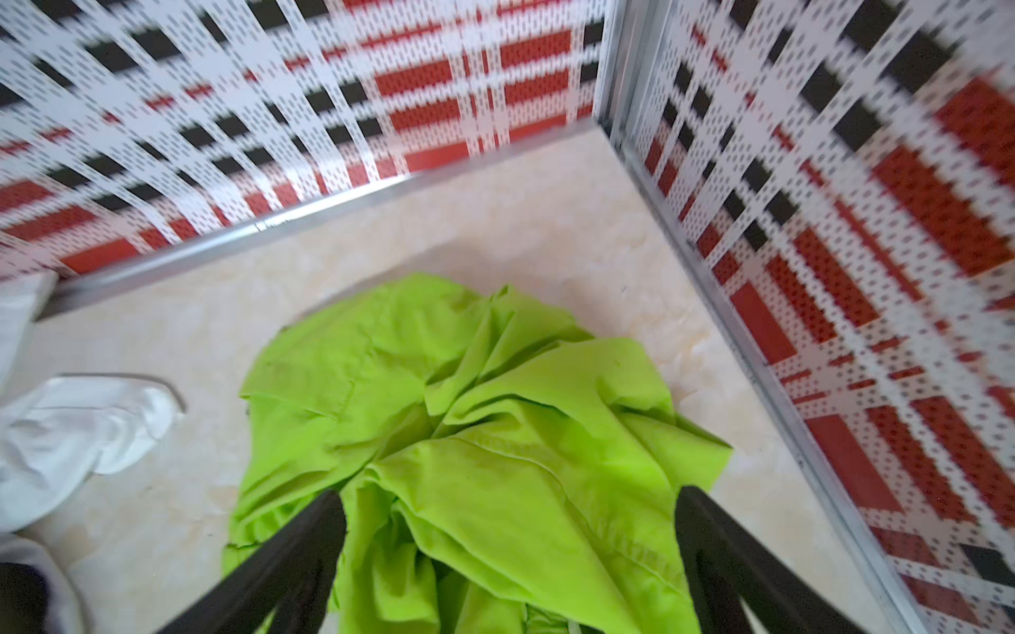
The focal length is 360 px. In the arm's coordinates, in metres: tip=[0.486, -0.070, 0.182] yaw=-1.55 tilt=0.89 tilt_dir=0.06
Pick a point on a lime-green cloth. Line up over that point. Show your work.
Lime-green cloth: at (495, 434)
Spot straight below the gripper: (517, 500)
Gap right in the picture ≈ -0.012 m
Gap up in the picture ≈ 0.028 m
Picture right, in the arm's axes = (cos(yaw), sin(yaw)) = (cos(-1.55), sin(-1.55)) = (0.021, -1.000)
Picture up, in the arm's axes = (-sin(yaw), cos(yaw)) = (1.000, 0.021)
Move = gap right · picture right + gap up · picture up = -0.012 · (0.021, -1.000) + 0.028 · (1.000, 0.021) = (0.028, 0.013) m
New position = tip + move = (0.486, -0.070) + (0.028, 0.013) = (0.514, -0.057) m
Distance to move = √(0.028² + 0.013²) = 0.031 m
Lined up before the move (within 0.02 m)? 0.031 ≥ 0.02, so no
